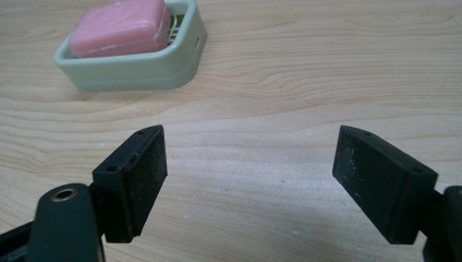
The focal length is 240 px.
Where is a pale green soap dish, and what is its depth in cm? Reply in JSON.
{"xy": [162, 69], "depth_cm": 18.2}
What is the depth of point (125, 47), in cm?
18.9
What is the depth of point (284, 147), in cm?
15.0
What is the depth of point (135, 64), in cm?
18.2
